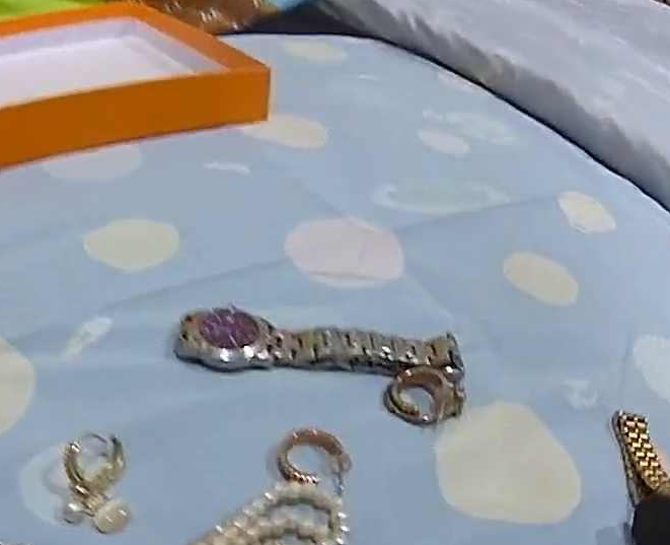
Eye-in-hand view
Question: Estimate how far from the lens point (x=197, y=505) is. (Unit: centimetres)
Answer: 14.2 cm

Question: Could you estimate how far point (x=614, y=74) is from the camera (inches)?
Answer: 19.0 in

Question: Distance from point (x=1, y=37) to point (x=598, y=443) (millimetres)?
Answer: 449 mm

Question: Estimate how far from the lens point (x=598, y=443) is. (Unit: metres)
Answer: 0.187 m

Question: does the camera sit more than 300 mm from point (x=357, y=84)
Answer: Yes

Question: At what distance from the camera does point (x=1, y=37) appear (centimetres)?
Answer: 39.6 cm

